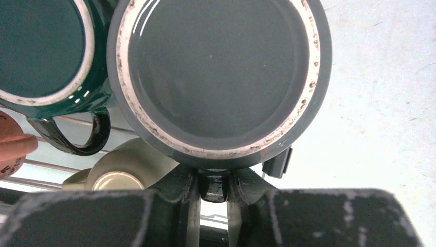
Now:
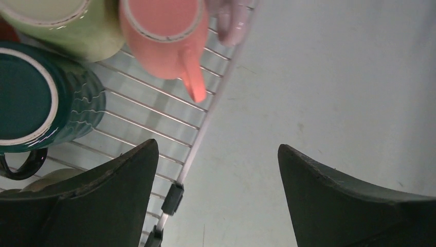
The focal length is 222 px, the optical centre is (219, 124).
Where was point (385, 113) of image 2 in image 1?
out of view
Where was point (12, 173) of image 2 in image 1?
[78, 148]
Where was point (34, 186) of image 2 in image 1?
[102, 160]
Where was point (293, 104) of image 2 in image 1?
out of view
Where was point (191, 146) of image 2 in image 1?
hidden
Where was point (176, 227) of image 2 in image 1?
hidden
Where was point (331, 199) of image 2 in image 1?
on the gripper
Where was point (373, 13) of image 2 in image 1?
out of view
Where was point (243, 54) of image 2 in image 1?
out of view
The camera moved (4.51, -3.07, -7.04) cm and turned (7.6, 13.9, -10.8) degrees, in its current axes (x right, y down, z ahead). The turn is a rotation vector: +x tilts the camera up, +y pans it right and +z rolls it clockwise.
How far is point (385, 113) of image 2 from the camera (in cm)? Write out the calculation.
Same point in image 1: out of view, so can't triangulate
Depth: about 38.8 cm
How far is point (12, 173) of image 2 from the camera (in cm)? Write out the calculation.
Same point in image 1: (78, 148)
Lens distortion: small
With the camera's turn undone = (78, 148) rotated by (-7.6, -13.9, 10.8) degrees = (-23, 148)
Parallax in x = -23 - 12 = -35 px
Pixels from centre = -23 - 219 = -242 px
Depth = (focal length * move right - pixels from centre * move ahead) / parallax = (222 * 4.51 - (-242) * (-7.04)) / (-35) = (1001.22 - 1703.68) / (-35) = -702.46 / (-35) = 20.1 cm
